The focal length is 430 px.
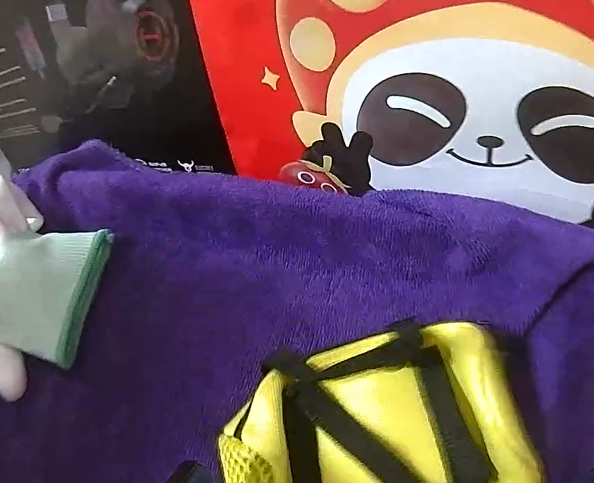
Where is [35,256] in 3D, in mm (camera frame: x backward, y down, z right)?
(-200, -2, -141)

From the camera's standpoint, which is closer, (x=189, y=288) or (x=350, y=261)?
(x=350, y=261)

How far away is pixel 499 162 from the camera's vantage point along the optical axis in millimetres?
139

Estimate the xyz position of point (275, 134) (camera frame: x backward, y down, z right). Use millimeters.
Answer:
(-180, -45, -11)

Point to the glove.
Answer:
[20,288]

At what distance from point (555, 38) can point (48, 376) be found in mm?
246

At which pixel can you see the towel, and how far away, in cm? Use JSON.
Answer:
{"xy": [285, 260], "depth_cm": 18.8}

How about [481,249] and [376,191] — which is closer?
[481,249]

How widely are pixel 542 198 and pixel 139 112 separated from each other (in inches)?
7.58

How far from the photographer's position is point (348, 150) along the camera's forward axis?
6.53 inches

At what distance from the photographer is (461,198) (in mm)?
148

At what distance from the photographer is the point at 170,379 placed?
17.0 cm

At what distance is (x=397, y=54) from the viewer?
0.130 meters

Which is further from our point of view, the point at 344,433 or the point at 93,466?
the point at 93,466

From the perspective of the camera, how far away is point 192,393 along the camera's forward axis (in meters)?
0.164

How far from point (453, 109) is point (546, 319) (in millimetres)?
83

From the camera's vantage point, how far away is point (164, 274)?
203 mm

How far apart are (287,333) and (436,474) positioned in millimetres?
82

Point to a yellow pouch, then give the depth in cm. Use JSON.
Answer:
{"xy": [383, 448], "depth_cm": 11.9}

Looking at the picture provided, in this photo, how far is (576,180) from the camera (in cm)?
13.0
